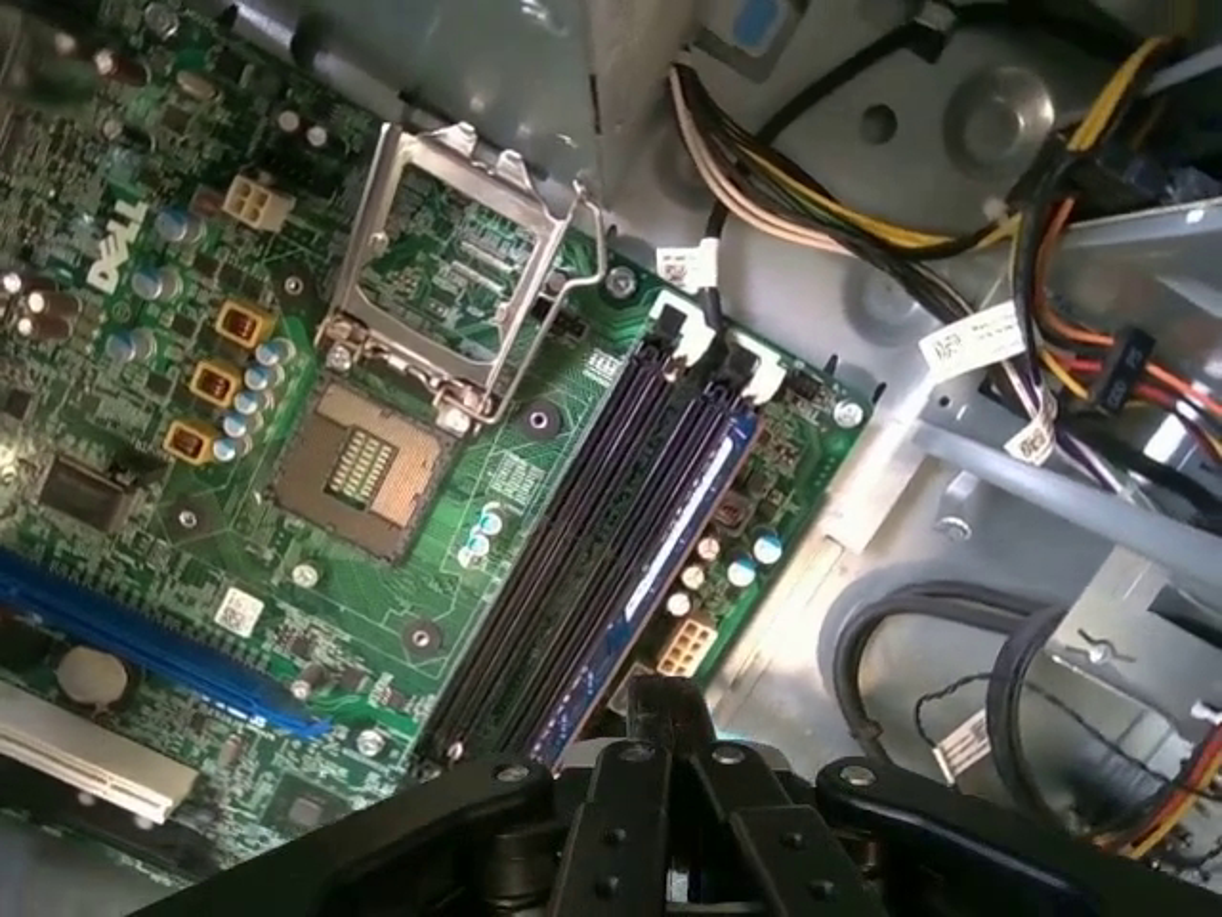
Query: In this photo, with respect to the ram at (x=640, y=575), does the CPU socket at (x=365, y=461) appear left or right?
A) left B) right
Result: A
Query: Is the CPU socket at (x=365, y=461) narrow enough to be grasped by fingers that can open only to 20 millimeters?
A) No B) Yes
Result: A
